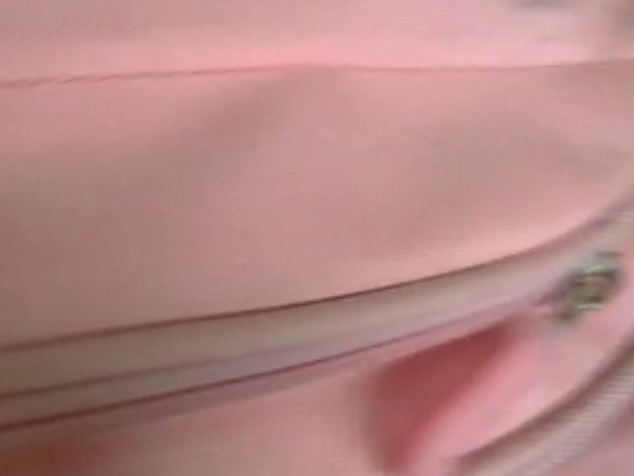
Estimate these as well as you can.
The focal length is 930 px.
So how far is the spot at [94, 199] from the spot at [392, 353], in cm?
approximately 4.4 centimetres

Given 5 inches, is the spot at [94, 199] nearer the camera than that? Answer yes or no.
yes

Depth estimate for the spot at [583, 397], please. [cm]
approximately 13.6 centimetres

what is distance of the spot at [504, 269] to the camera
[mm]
approximately 126 millimetres

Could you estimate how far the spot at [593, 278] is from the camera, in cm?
approximately 13.6 centimetres

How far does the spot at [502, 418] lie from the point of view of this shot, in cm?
approximately 12.7 centimetres

